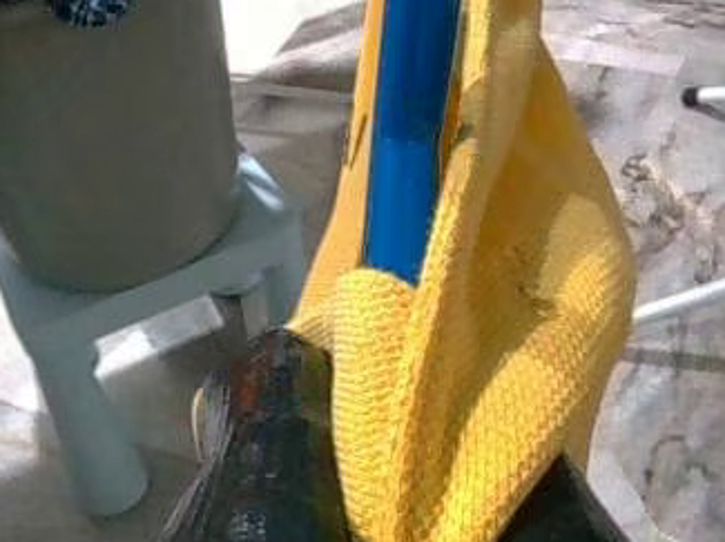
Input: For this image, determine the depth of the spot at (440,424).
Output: Approximately 2.5 in.
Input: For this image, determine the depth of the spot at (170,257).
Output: Approximately 32.3 in.
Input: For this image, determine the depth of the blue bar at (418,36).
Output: Approximately 3.3 in.
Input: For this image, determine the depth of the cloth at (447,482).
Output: Approximately 2.4 in.
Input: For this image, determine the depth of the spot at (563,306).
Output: Approximately 3.0 in.
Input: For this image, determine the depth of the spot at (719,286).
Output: Approximately 38.7 in.
